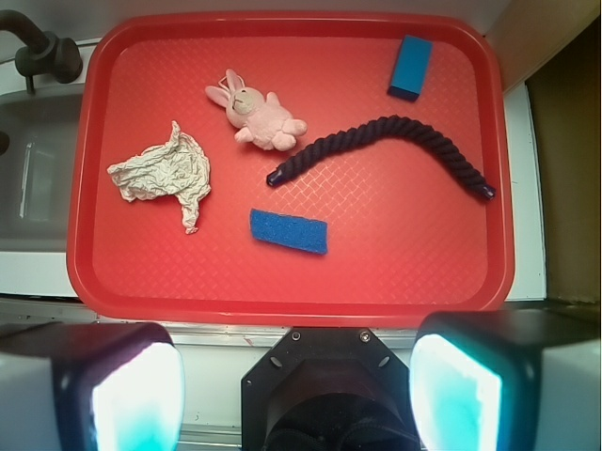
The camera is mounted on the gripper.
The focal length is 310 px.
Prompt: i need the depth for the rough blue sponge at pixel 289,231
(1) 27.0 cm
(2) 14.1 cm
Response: 1

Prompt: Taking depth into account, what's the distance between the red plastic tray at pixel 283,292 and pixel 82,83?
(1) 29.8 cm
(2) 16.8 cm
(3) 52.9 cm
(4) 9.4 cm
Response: 1

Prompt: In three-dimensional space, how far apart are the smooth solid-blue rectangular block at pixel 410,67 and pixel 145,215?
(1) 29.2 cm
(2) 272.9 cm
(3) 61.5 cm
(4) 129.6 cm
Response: 1

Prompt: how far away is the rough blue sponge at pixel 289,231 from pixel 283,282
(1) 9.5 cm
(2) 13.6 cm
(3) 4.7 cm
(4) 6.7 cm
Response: 3

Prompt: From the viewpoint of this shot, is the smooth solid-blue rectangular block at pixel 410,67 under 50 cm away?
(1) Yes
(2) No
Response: 1

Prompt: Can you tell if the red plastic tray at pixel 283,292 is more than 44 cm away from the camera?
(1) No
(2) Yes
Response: 1

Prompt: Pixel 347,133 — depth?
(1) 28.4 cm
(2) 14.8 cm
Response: 1

